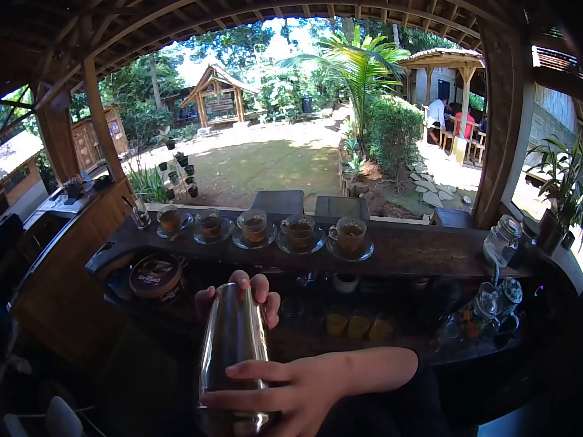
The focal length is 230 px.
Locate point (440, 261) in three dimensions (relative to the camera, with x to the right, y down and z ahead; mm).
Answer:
(446, 122, 554)

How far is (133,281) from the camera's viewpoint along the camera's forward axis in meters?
0.597

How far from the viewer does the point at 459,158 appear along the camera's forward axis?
11.481ft

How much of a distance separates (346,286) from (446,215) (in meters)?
0.948

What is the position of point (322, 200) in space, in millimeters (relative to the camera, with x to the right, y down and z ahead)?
(188, -109, 1331)

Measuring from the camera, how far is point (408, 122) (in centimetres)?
241.0

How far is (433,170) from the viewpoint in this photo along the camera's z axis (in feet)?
11.198

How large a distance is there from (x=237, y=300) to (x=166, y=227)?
2.008ft

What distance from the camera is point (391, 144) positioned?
2623mm

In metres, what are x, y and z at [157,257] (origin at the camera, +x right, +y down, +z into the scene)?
(-0.469, 0.135, 0.679)

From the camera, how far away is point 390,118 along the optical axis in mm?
2386

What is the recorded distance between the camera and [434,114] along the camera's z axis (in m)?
4.092

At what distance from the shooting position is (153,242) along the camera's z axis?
27.22 inches

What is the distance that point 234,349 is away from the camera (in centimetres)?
18.6
